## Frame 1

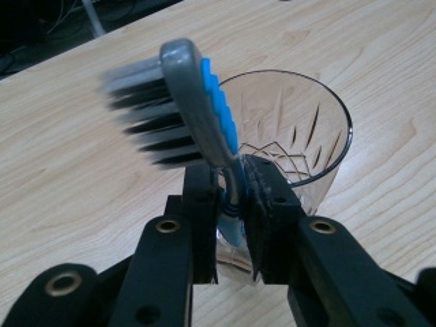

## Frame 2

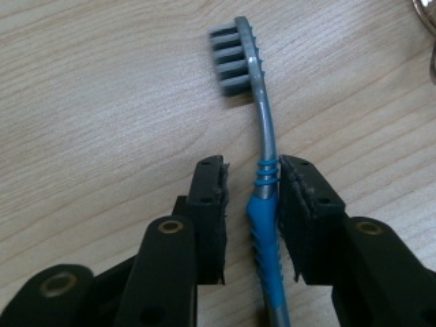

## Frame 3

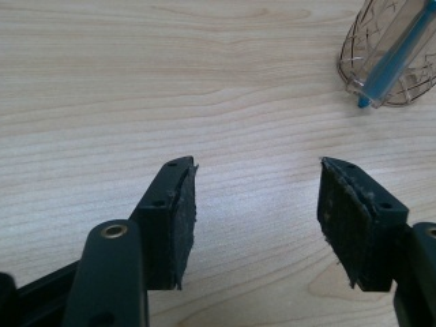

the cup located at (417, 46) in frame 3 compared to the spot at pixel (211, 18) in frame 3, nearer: cup located at (417, 46) in frame 3
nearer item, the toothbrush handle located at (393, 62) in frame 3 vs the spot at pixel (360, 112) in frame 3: toothbrush handle located at (393, 62) in frame 3
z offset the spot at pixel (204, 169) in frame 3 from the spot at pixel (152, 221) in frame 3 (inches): 3.4
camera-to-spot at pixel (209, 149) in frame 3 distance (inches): 6.6
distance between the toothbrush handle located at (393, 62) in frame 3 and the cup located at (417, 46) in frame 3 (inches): 0.5
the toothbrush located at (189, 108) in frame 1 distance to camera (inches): 2.3
